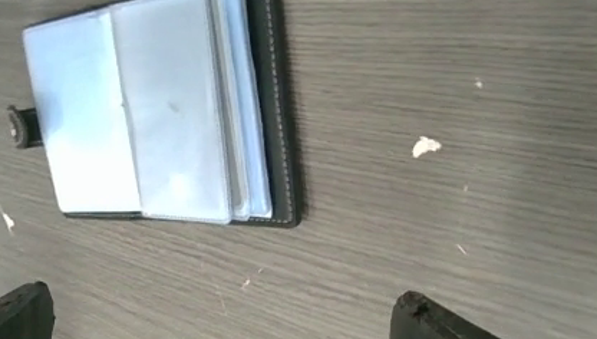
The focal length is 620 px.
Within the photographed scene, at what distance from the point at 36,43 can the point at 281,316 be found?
0.592 ft

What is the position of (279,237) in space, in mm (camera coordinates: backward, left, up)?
(-260, 9, -29)

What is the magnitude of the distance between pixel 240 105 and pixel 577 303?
0.445 ft

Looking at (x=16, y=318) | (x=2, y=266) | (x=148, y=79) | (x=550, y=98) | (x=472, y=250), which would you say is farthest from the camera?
(x=2, y=266)

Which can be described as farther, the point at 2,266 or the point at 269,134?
the point at 2,266

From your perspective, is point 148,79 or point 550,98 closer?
point 550,98

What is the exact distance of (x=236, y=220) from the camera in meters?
0.26

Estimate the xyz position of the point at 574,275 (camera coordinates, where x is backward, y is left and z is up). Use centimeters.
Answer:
(-20.0, -8.5, -3.3)

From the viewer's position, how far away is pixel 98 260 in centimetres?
33.2

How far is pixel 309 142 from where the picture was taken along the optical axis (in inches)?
9.58

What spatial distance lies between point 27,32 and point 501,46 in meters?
0.23

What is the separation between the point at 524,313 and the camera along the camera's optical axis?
0.21 meters

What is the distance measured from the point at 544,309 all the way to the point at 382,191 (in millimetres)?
66

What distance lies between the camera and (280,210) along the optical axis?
247 mm

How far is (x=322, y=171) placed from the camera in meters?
0.24

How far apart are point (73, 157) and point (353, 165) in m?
0.15

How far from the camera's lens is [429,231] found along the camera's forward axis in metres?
0.22

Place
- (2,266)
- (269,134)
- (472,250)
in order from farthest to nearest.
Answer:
(2,266), (269,134), (472,250)

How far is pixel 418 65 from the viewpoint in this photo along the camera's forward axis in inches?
8.46

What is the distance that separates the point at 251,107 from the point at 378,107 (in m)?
0.05

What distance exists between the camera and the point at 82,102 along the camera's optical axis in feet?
0.96

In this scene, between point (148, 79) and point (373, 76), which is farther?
point (148, 79)

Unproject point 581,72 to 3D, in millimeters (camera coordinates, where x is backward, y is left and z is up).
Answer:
(-189, -80, 27)
